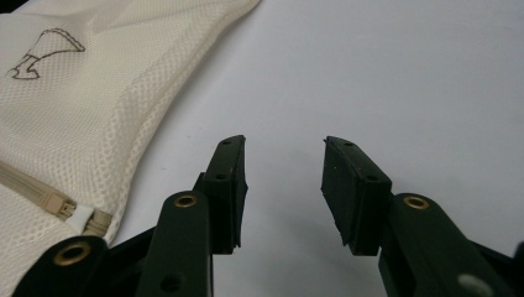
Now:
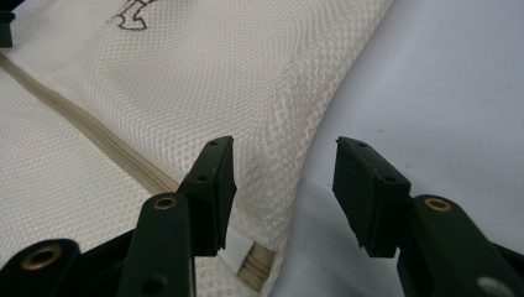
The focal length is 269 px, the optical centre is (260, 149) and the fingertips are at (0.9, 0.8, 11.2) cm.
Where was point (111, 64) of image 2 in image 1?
[3, 107]
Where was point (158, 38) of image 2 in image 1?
[50, 84]
